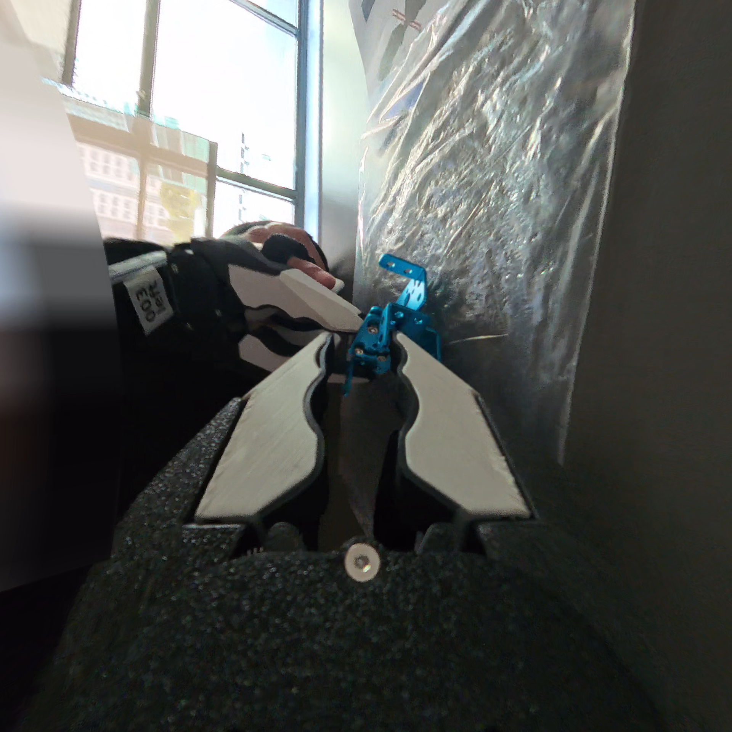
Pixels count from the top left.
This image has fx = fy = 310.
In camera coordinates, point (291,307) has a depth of 7 inches.
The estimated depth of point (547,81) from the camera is 5 inches.
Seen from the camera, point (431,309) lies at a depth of 7 inches.
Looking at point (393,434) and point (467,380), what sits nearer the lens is point (467,380).
